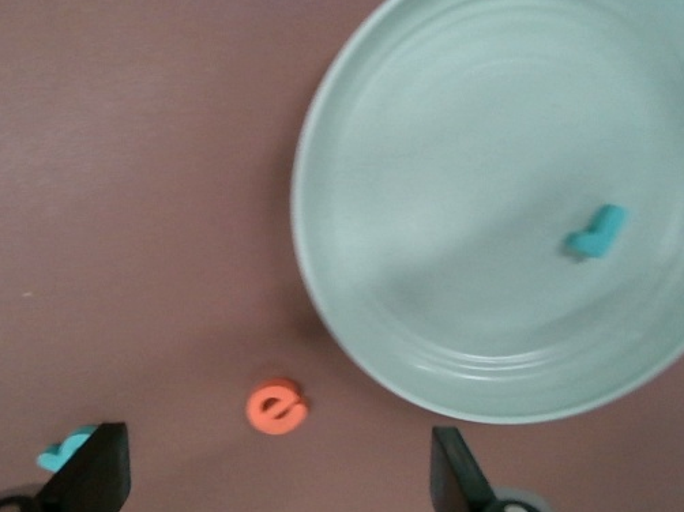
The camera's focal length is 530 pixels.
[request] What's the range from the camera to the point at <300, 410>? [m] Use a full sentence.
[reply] The point at <300, 410> has a depth from the camera of 0.249 metres.
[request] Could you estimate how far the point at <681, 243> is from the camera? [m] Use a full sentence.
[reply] From the look of it, the point at <681, 243> is 0.244 metres from the camera.
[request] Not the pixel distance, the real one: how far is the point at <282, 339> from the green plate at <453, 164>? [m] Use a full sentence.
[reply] The real-world distance between the point at <282, 339> and the green plate at <453, 164> is approximately 0.111 metres.
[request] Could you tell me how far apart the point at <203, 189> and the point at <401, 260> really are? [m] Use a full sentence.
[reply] The segment joining the point at <203, 189> and the point at <401, 260> has a length of 0.092 metres.
